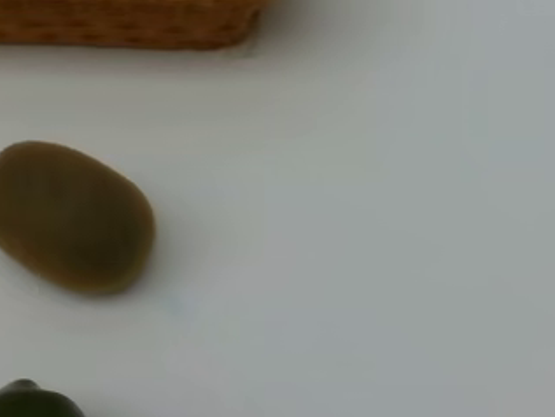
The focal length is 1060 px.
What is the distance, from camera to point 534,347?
1.446 ft

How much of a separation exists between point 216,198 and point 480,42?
0.173 metres

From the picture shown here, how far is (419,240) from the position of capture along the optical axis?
1.554 feet

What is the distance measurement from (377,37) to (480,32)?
0.055 metres

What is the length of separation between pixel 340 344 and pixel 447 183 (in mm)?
102

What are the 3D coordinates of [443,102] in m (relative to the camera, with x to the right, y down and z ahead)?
(0.083, -0.053, 0.528)

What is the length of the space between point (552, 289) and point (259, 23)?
209 millimetres

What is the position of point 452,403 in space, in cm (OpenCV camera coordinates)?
(6.8, 7.6, 42.3)

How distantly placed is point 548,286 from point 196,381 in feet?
0.510

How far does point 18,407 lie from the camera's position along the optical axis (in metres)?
0.353

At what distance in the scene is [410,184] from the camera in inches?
19.45

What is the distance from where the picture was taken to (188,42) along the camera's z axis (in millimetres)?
541

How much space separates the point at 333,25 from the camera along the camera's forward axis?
22.15 inches

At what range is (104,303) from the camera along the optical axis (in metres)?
0.448

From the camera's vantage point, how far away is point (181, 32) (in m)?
0.530

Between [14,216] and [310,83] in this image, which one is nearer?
[14,216]

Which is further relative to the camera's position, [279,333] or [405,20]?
[405,20]

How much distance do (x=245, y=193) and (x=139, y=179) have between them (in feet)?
0.164

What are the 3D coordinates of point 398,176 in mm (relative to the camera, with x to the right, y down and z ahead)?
(56, -15, 497)

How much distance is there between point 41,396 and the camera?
0.362 meters

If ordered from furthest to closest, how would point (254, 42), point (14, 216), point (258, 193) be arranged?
point (254, 42), point (258, 193), point (14, 216)

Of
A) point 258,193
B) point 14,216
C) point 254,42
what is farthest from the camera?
point 254,42
